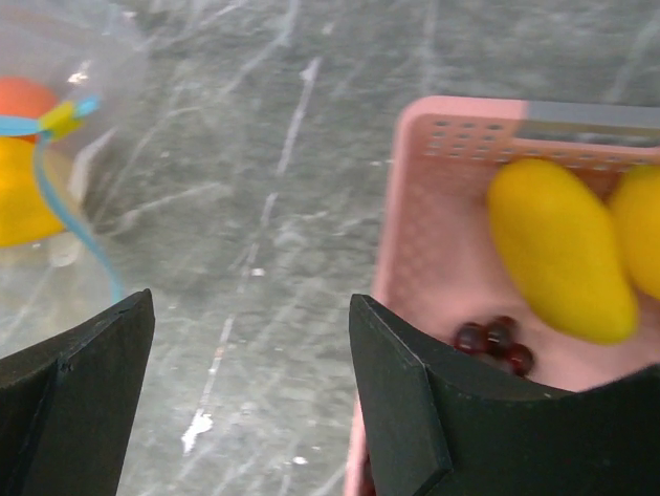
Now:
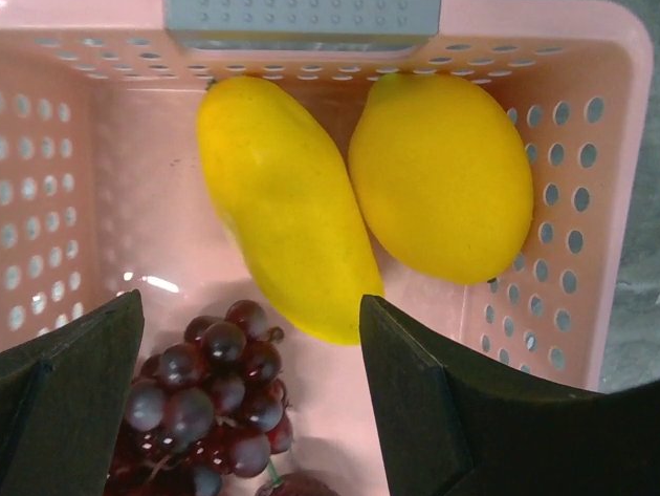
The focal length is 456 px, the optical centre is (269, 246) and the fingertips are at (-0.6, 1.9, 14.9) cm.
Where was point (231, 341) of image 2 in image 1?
[504, 333]
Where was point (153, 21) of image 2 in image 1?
[515, 115]
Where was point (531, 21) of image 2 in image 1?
out of view
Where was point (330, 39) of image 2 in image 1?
[623, 131]
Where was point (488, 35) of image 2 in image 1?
out of view
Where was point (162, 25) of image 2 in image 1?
[521, 117]
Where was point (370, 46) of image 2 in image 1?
[644, 138]
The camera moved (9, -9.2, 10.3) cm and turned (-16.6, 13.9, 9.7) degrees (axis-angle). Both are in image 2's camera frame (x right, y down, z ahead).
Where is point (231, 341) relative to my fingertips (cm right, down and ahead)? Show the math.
In image 1: (504, 333)
Lens distortion: small
With the camera's turn undone = (504, 333) rotated by (16.6, -13.9, -9.7) degrees = (376, 170)
Parallax in y = 170 - 341 = -171 px
Pixels from centre = 170 - 246 = -76 px
Depth = (focal length · move down - pixels from centre · move ahead) / parallax = (456 · (-9.2) - (-76) · 10.3) / (-171) = (-4195.2 - (-782.8)) / (-171) = -3412.4 / (-171) = 20.0 cm
Right of the camera = (x - centre x) · depth / focal length = (231 - 269) · 20.0 / 456 = -1.7 cm
Down from the camera = (y - centre y) · depth / focal length = (341 - 246) · 20.0 / 456 = 4.2 cm
From the fingertips = (right, down, depth) - fingertips = (-1.7, 4.2, 20.0) - (-0.6, 1.9, 14.9) = (-1.1, 2.3, 5.1) cm
Would the fingertips close on that exact spot? no
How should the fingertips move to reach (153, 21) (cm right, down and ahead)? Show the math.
In image 1: (515, 115)
Lens distortion: small
With the camera's turn undone = (515, 115) rotated by (16.6, -13.9, -9.7) degrees = (373, -59)
Parallax in x = 373 - 153 = 220 px
Pixels from centre = 373 - 269 = 104 px
Depth = (focal length · move right - pixels from centre · move ahead) / parallax = (456 · 9 - 104 · 10.3) / 220 = (4104 - 1071.2) / 220 = 3032.8 / 220 = 13.8 cm
Right of the camera = (x - centre x) · depth / focal length = (153 - 269) · 13.8 / 456 = -3.5 cm
Down from the camera = (y - centre y) · depth / focal length = (21 - 246) · 13.8 / 456 = -6.8 cm
From the fingertips = (right, down, depth) - fingertips = (-3.5, -6.8, 13.8) - (-0.6, 1.9, 14.9) = (-2.9, -8.7, -1.1) cm
Would the fingertips close on that exact spot? no
